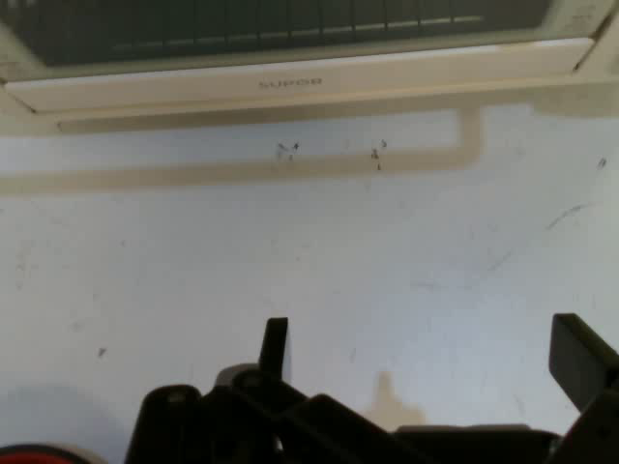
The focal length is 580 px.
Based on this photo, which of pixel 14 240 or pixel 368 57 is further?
pixel 14 240

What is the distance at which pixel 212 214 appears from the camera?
457 mm

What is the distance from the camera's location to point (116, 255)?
0.454m

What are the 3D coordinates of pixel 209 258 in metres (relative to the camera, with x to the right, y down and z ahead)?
(-0.077, 0.021, 0.447)

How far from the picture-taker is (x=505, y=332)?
416 mm

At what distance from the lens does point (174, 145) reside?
0.474 metres

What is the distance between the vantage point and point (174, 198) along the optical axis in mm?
462

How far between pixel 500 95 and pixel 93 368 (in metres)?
0.373

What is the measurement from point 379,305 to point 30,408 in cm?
26.4

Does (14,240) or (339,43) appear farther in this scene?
(14,240)

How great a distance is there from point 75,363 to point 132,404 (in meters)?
0.054

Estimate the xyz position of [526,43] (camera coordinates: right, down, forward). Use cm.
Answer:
(13.6, -11.8, 37.1)

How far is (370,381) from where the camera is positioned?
415mm

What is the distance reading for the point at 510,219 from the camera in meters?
0.437

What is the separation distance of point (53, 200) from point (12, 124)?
7.9 cm

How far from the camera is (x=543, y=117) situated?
1.496 feet

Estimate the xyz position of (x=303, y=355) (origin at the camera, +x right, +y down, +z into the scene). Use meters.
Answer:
(-0.005, 0.090, 0.423)

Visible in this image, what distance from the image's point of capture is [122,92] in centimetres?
40.9

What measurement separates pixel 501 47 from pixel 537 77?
1.88 inches

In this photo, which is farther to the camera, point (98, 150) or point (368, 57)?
point (98, 150)

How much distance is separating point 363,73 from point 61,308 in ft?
0.927
